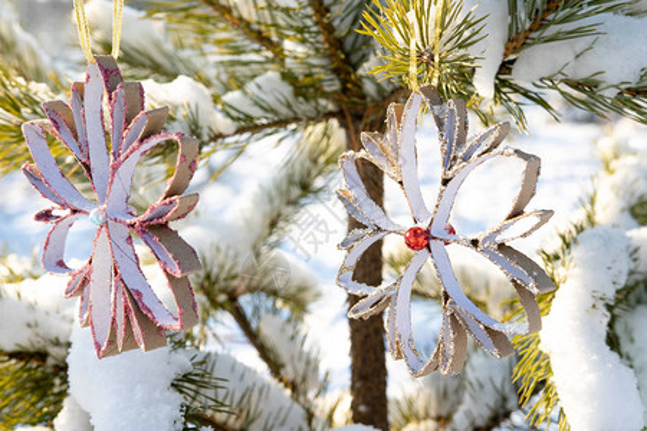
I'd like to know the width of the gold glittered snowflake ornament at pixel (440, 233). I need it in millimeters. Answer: 117 mm wide.
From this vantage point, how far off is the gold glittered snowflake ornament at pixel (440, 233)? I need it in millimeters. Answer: Roughly 402 mm from the viewpoint.
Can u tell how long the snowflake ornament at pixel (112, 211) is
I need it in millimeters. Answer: Roughly 126 mm.
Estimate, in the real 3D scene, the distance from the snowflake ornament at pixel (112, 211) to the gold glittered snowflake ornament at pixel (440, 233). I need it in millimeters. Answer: That's roughly 142 mm.
